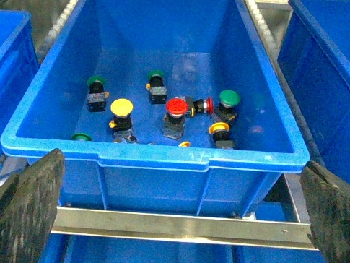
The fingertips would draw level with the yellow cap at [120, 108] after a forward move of 0.36 m.
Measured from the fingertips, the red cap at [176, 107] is 0.42 m away.
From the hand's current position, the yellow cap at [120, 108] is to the left.
